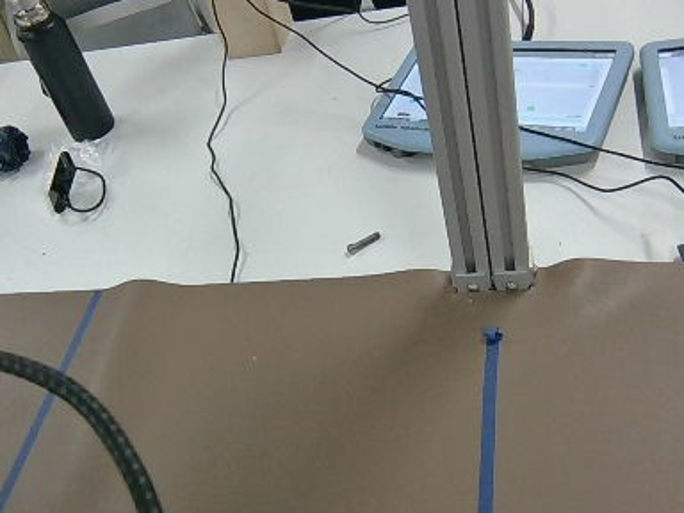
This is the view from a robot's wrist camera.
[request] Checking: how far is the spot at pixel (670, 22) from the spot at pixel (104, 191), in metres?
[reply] 0.801 metres.
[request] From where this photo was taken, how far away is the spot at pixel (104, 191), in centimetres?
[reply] 115.4 centimetres.
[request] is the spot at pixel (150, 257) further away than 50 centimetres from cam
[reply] Yes.
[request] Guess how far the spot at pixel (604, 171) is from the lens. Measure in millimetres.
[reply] 944 millimetres.
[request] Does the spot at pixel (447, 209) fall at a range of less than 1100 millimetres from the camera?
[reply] Yes.
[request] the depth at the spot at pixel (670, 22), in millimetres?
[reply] 1118 millimetres.
